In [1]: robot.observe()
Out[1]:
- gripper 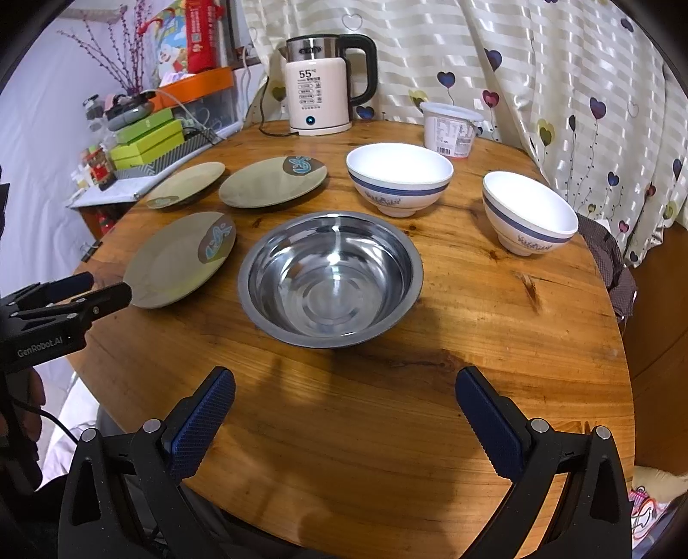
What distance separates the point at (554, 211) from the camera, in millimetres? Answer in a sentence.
Measured from the camera, the point at (554, 211) is 212 mm away.
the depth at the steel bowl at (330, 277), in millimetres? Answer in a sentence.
Relative to the camera, the steel bowl at (330, 277) sits at a depth of 220 mm.
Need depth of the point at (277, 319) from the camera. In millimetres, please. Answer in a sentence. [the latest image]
The depth of the point at (277, 319) is 178 mm.
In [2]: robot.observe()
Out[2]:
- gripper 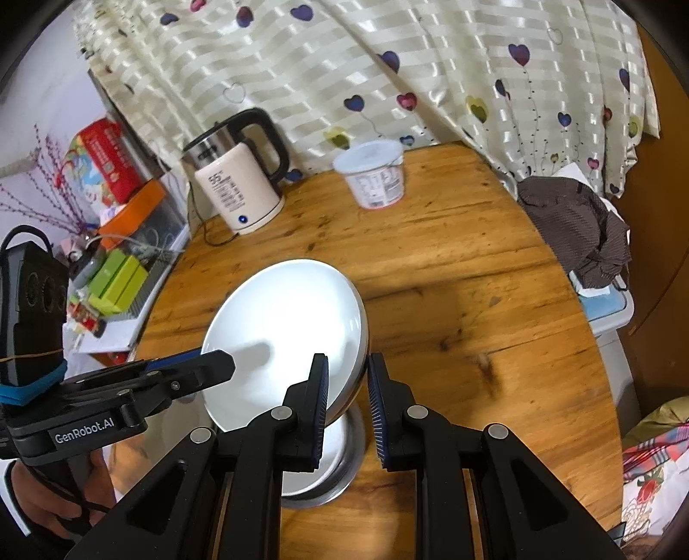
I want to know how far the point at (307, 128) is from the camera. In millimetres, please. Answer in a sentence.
In this image, the depth of the point at (307, 128) is roughly 532 mm.
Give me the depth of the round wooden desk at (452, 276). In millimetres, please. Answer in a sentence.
The camera is separated from the round wooden desk at (452, 276) by 296 mm.
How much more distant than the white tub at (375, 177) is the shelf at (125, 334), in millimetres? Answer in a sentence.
The distance from the camera to the shelf at (125, 334) exceeds that to the white tub at (375, 177) by 144 mm.
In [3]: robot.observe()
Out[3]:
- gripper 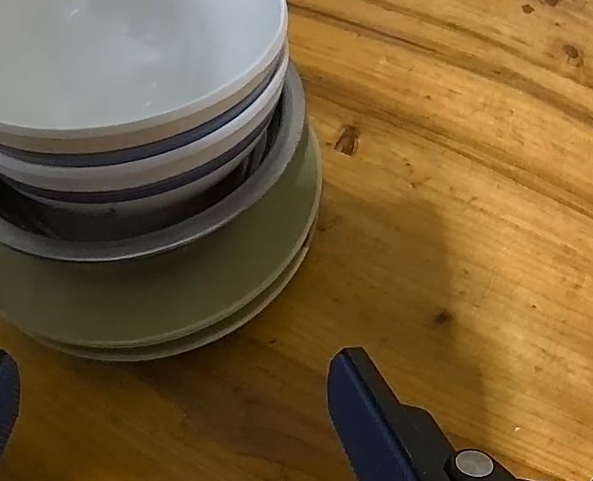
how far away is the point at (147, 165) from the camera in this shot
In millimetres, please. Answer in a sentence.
From the look of it, the point at (147, 165) is 128 mm from the camera.
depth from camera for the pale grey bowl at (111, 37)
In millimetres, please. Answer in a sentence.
The distance from the camera to the pale grey bowl at (111, 37) is 170 mm.
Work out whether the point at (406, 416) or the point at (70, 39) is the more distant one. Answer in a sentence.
Of the point at (406, 416) and the point at (70, 39), the more remote from the camera is the point at (70, 39).
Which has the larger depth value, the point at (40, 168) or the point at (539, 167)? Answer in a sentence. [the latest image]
When the point at (40, 168) and the point at (539, 167) are compared by camera distance, the farther is the point at (539, 167).
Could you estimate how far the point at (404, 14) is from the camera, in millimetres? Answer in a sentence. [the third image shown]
Measured from the camera, the point at (404, 14) is 310 mm away.
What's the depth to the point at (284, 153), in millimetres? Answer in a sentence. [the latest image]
From where the picture was taken, the point at (284, 153) is about 160 mm away.
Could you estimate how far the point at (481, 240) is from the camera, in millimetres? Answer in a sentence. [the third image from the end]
The distance between the lens and the point at (481, 240) is 252 mm.
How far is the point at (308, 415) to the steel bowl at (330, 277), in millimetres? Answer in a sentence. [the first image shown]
The point at (308, 415) and the steel bowl at (330, 277) are 112 mm apart.
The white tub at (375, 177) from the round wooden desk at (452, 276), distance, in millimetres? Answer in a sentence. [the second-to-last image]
From the white tub at (375, 177) to the round wooden desk at (452, 276) it is 191 mm.
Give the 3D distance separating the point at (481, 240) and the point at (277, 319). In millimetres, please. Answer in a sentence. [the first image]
From the point at (481, 240) to the point at (277, 319) it is 220 mm.
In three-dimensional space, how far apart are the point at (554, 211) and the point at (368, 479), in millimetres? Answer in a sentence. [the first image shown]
A string stretched from the point at (554, 211) to the point at (368, 479) would measure 305 mm.
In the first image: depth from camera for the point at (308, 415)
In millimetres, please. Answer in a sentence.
The point at (308, 415) has a depth from the camera of 153 mm.
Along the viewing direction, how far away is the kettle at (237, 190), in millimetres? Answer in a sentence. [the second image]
The distance between the lens and the kettle at (237, 190) is 469 mm.
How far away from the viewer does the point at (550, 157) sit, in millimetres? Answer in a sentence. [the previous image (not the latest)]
The camera sees the point at (550, 157) at a depth of 534 mm.
